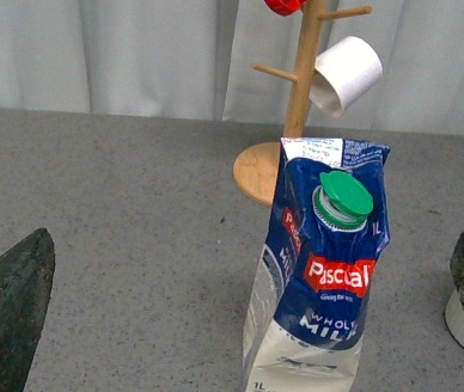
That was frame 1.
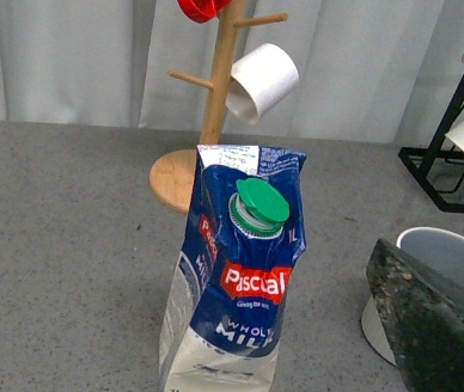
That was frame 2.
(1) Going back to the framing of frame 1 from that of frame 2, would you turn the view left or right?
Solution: Left.
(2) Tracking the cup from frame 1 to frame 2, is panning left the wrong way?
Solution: No.
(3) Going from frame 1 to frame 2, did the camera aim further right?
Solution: Yes.
